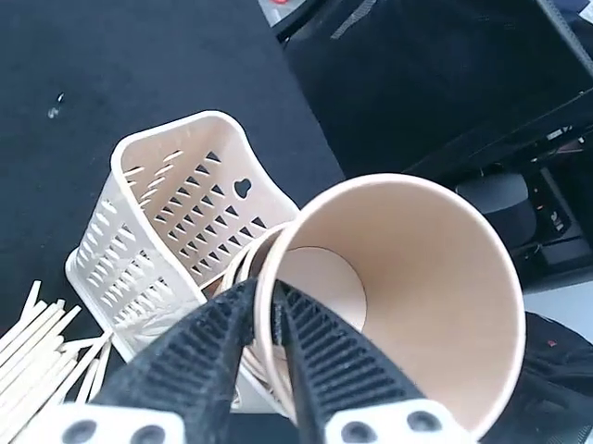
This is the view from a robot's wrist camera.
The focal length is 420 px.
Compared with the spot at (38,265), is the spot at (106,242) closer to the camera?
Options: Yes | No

Yes

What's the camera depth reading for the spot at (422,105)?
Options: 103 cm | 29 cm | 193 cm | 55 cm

55 cm

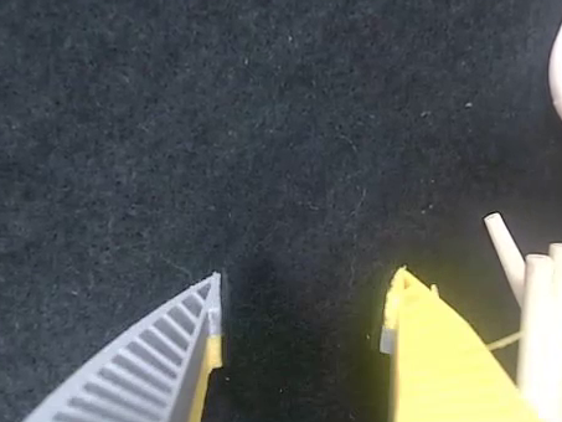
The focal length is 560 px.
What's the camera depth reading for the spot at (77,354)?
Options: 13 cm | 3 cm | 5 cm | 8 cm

13 cm

